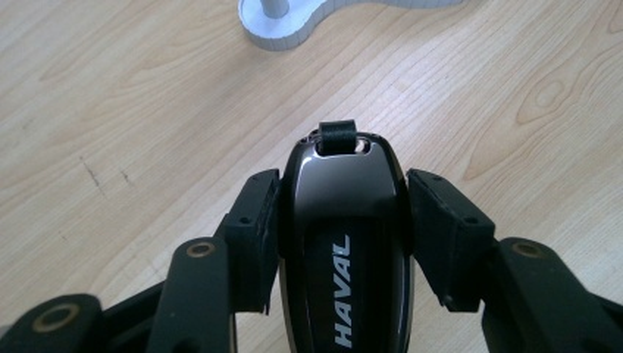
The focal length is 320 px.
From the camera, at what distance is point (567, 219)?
0.210m

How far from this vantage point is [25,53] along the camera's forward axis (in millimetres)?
268

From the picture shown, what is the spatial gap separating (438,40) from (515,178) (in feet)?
0.378

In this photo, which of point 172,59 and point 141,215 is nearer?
point 141,215

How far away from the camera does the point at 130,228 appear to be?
235mm

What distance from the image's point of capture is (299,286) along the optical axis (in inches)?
3.66

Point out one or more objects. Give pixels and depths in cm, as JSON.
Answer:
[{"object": "black HAVAL car key fob", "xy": [343, 236], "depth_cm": 9.2}]

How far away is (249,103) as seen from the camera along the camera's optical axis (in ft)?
0.801

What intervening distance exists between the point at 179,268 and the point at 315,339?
0.163 feet

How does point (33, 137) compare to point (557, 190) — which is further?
point (33, 137)

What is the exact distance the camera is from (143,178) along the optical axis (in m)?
0.241

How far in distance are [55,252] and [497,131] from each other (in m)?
0.335

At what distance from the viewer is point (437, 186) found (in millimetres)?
89

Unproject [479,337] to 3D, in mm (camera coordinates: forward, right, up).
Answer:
(201, 106, -102)

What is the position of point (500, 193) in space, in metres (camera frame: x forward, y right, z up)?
(0.216, 0.128, -0.011)

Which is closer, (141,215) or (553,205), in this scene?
(553,205)

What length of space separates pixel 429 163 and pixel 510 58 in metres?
0.101

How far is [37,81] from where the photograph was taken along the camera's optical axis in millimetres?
263
